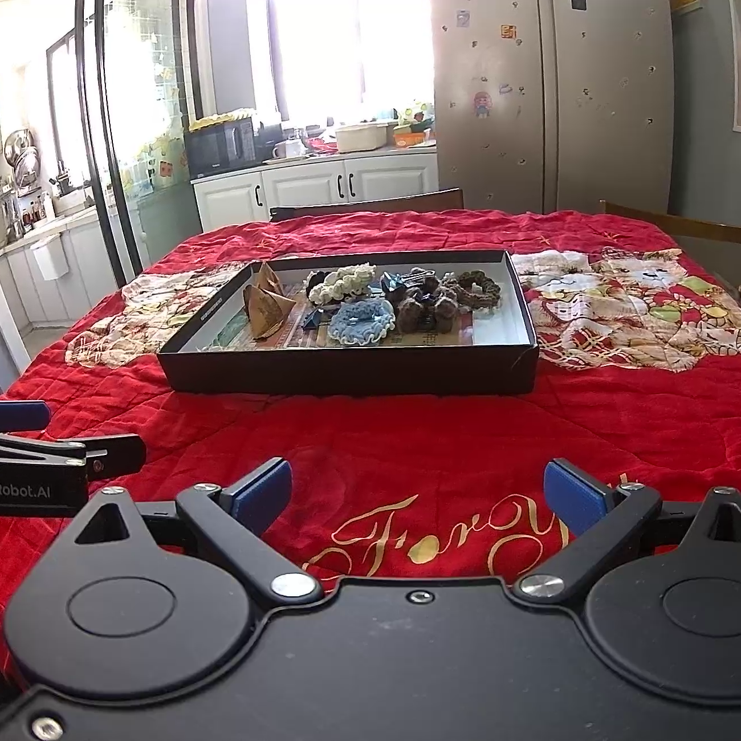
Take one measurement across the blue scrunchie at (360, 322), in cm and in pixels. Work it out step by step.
Actual span ≈ 6.3 cm
Edge pixels: (328, 330), (394, 316)
Span in pixels = √((394 - 328)² + (330 - 316)²) = 67 px
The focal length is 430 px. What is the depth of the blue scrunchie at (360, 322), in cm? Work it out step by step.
Distance from the camera = focal length × actual span / span in pixels = 430 × 6.3 / 67 = 40.4 cm
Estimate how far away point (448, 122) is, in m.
1.375
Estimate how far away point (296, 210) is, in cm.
94.3
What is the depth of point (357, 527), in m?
0.225
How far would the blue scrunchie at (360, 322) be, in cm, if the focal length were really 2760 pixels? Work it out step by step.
Distance from the camera = focal length × actual span / span in pixels = 2760 × 6.3 / 67 = 259.5 cm
